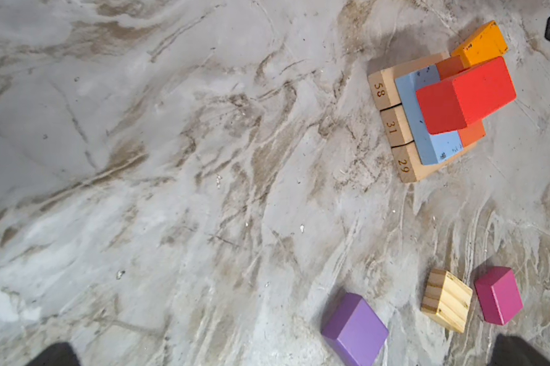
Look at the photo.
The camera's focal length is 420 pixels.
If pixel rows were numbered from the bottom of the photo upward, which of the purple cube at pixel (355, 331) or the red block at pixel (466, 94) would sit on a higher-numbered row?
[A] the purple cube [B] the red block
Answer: B
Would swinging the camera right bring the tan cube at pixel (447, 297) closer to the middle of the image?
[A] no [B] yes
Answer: B
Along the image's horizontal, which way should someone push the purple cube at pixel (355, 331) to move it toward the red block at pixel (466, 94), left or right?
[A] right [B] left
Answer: A
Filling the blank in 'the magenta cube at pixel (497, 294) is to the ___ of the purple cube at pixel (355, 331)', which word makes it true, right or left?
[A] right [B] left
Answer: A
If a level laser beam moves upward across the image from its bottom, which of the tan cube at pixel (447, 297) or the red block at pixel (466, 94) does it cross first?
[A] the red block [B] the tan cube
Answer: B
